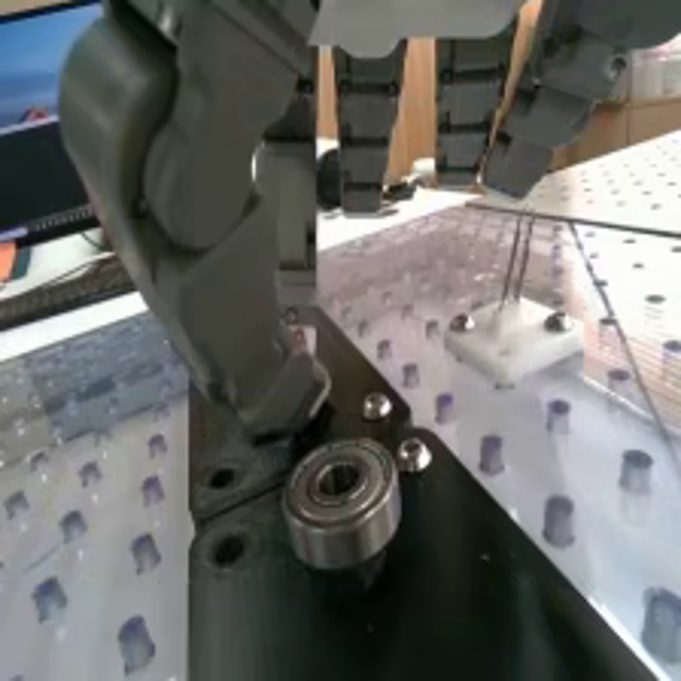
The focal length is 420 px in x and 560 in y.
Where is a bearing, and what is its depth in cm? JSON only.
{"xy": [345, 506], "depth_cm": 8.0}
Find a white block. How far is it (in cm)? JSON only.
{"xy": [515, 342], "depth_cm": 15.3}
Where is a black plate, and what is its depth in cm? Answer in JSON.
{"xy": [454, 609], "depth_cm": 7.6}
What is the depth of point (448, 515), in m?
0.094
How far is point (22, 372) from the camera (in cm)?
27.6
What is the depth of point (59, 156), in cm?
85.2
